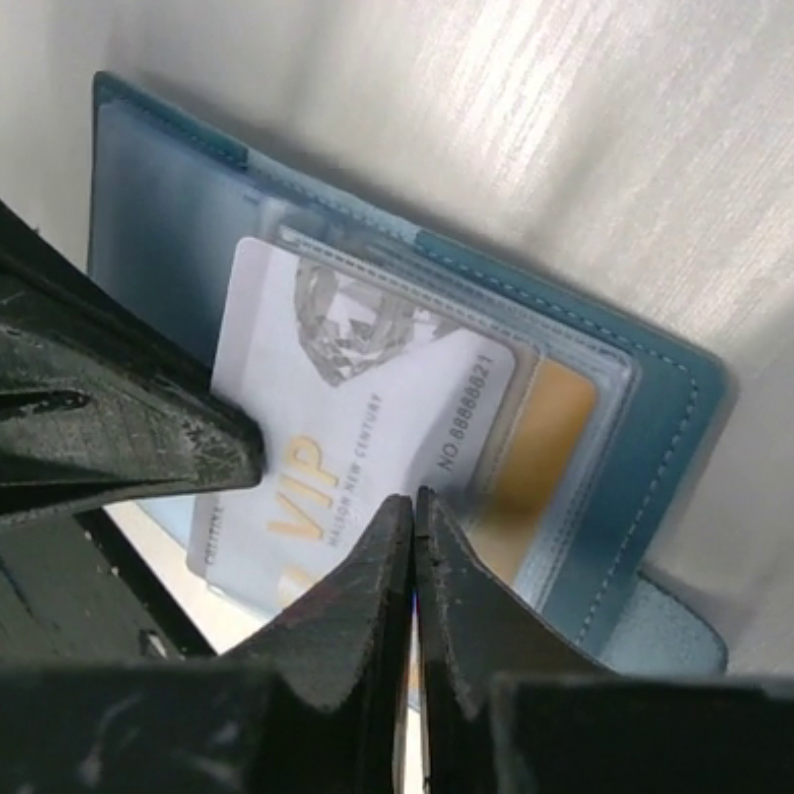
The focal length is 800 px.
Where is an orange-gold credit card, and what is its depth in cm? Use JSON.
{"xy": [561, 401], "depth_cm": 13.1}
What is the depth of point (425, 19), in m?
0.14
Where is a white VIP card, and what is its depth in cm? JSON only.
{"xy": [370, 394], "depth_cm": 14.7}
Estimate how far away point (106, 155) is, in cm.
18.1
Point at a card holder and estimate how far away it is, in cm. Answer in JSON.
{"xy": [181, 191], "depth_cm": 16.9}
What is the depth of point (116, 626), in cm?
26.3
